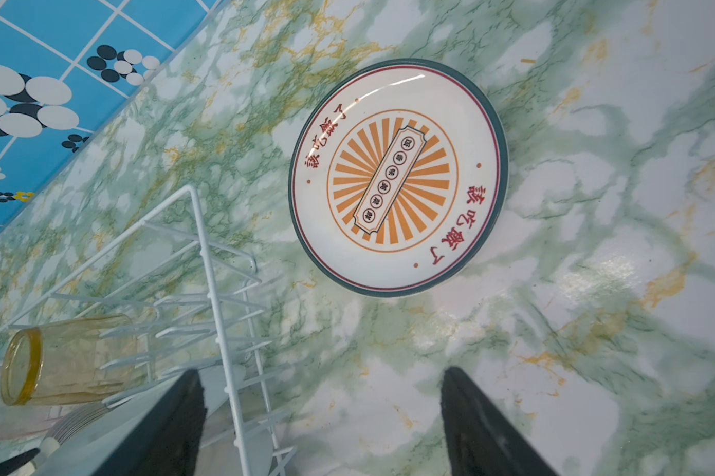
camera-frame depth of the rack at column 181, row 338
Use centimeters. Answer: It's roughly 38.0 centimeters from the lens.
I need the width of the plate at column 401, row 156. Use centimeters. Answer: Roughly 17.4 centimeters.
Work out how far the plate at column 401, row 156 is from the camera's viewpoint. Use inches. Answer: About 11.0 inches.
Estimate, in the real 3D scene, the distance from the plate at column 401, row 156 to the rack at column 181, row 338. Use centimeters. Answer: Roughly 30.1 centimeters in a straight line.
